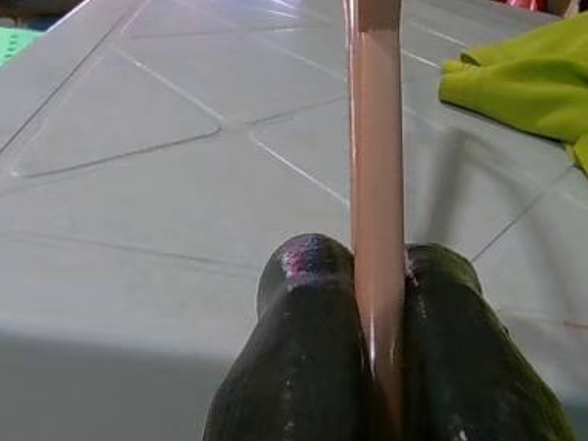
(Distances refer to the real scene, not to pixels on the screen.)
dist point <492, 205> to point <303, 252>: 7 inches
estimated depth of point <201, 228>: 7 inches
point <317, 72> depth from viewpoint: 13 inches
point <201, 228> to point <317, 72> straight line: 7 inches
